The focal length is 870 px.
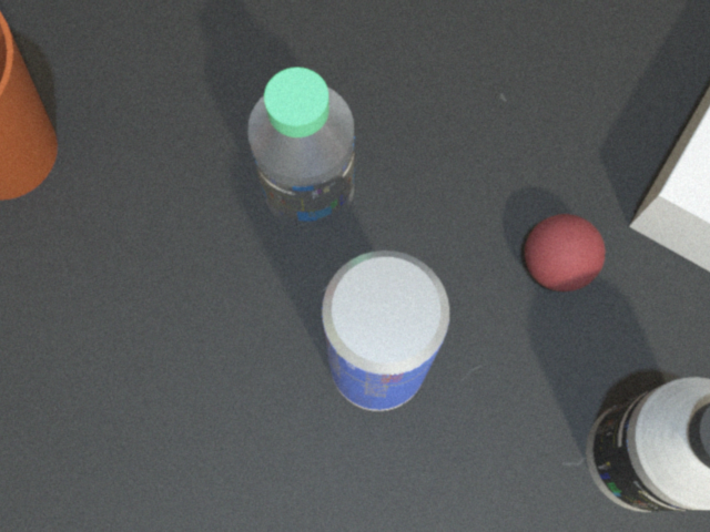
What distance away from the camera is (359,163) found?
0.524 m

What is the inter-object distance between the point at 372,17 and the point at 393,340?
0.270 metres

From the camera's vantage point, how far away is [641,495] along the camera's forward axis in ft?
1.370

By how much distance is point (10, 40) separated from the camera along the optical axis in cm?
42.5

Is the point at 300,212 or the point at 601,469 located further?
the point at 300,212

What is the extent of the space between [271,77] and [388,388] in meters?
0.234

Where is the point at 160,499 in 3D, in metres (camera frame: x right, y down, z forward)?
(-0.105, 0.126, 0.469)

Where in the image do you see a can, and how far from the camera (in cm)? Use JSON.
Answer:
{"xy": [383, 327], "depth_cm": 35.9}

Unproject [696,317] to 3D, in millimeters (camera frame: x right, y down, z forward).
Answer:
(192, 29, 498)

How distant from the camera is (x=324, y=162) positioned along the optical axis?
43.2 centimetres

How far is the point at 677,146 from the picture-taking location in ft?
1.687

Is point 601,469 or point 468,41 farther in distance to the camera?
point 468,41

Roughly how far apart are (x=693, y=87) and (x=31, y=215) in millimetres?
406

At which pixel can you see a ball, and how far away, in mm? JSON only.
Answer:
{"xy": [565, 253], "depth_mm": 465}

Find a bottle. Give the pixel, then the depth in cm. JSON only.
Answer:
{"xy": [303, 149], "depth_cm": 42.3}

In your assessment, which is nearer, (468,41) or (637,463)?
(637,463)

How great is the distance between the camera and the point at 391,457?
47.6 cm

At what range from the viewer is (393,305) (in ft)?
1.187

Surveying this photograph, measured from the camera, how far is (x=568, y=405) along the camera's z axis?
0.484 meters

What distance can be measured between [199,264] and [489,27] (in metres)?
0.233
